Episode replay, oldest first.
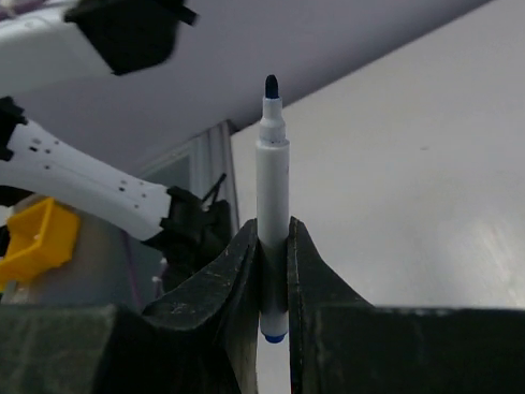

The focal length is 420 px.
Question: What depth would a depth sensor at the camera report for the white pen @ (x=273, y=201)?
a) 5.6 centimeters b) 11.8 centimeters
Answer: b

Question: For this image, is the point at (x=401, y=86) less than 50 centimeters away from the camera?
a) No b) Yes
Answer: a

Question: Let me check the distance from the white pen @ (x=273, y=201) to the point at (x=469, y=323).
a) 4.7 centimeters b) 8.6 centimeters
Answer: b

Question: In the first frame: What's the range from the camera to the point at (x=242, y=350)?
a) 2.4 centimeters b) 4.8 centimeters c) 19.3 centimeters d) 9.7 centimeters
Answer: d

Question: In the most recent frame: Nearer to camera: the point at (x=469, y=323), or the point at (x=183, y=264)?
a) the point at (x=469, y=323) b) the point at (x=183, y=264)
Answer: a

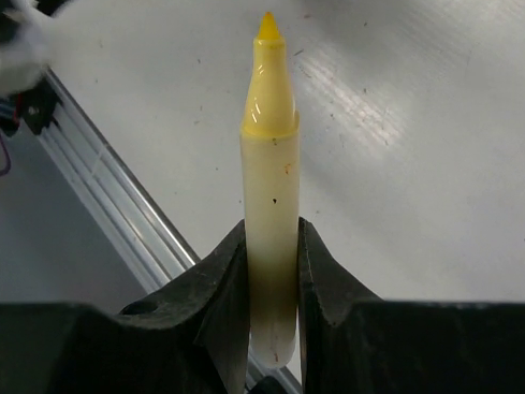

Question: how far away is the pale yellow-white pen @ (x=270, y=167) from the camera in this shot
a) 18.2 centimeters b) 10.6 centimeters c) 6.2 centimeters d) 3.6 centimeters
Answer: b

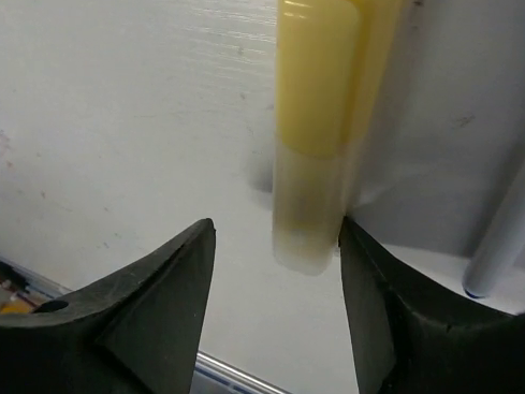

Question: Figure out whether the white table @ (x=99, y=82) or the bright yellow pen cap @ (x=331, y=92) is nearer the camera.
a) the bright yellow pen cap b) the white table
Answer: a

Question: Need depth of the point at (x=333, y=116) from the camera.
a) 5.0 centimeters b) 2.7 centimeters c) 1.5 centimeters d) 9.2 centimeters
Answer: d

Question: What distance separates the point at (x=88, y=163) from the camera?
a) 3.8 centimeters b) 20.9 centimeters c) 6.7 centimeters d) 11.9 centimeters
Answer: b

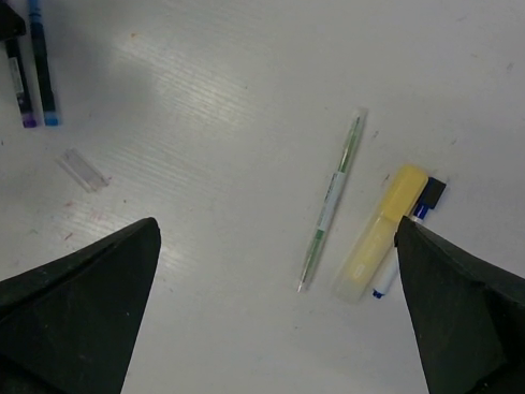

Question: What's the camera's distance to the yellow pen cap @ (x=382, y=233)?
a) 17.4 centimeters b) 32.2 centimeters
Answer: b

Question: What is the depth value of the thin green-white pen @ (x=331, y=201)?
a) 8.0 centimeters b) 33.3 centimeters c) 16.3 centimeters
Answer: b

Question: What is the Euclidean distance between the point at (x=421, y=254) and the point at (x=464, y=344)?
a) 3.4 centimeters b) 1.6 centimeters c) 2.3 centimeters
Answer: a

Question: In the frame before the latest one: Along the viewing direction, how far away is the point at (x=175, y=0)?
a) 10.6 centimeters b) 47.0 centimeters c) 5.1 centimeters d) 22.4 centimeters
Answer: a

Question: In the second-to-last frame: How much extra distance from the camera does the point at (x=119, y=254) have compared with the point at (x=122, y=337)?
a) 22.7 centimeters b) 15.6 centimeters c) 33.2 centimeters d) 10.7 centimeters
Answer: a

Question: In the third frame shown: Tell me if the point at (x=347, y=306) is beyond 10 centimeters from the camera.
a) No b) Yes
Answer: b

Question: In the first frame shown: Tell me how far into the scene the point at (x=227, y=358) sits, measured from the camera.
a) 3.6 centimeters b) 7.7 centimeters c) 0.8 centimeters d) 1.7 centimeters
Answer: b

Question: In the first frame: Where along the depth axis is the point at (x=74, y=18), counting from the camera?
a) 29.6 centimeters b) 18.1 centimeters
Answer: a

